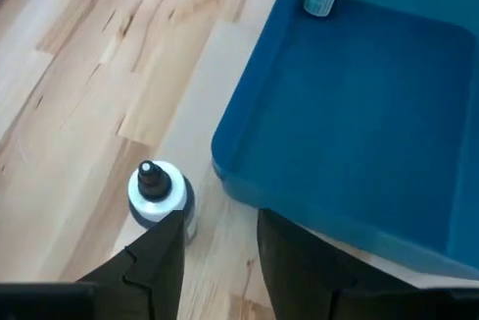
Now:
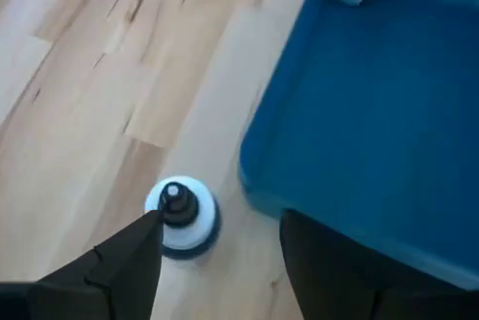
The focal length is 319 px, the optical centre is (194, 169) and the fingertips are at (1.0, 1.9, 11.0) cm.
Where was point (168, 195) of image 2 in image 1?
[142, 170]
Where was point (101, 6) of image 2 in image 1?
[97, 22]
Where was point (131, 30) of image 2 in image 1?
[123, 43]
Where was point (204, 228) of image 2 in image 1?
[175, 201]
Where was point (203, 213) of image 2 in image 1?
[175, 189]
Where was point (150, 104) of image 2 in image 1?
[140, 108]
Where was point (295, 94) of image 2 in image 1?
[267, 96]
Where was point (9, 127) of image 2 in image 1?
[15, 129]
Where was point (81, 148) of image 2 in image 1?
[79, 147]
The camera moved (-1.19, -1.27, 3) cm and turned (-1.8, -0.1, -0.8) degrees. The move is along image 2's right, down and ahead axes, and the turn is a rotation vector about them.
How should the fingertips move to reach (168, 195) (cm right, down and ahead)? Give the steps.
Match in image 1: (142, 170)
Lens distortion: small
Corrected for the turn = (142, 170) rotated by (1.8, 0.1, 0.8) degrees = (143, 159)
Parallax in y = 159 - 195 = -36 px
Pixels from centre = 159 - 169 = -10 px
Depth = (focal length × move down - pixels from centre × move ahead) / parallax = (319 × (-1.27) - (-10) × 3) / (-36) = (-405.13 - (-30)) / (-36) = -375.13 / (-36) = 10.4 cm
Right of the camera = (x - centre x) × depth / focal length = (168 - 194) × 10.4 / 319 = -0.8 cm
Down from the camera = (y - centre y) × depth / focal length = (195 - 169) × 10.4 / 319 = 0.8 cm
Offset = (right, down, depth) - fingertips = (-0.8, 0.8, 10.4) - (1.0, 1.9, 11.0) = (-1.8, -1.1, -0.6) cm
If I closed now, would that point be between the fingertips? maybe
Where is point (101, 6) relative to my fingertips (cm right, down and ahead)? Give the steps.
Match in image 1: (97, 22)
Lens distortion: small
Corrected for the turn = (97, 22) rotated by (1.8, 0.1, 0.8) degrees = (98, 8)
Parallax in x = 98 - 101 = -3 px, too small to triangulate
Depth ≈ 28.1 cm
Right of the camera ≈ -8.3 cm
Down from the camera ≈ -14.5 cm
Offset = (right, down, depth) - fingertips = (-8.3, -14.5, 28.1) - (1.0, 1.9, 11.0) = (-9.3, -16.4, 17.1) cm
If I closed now, would that point be between the fingertips? no
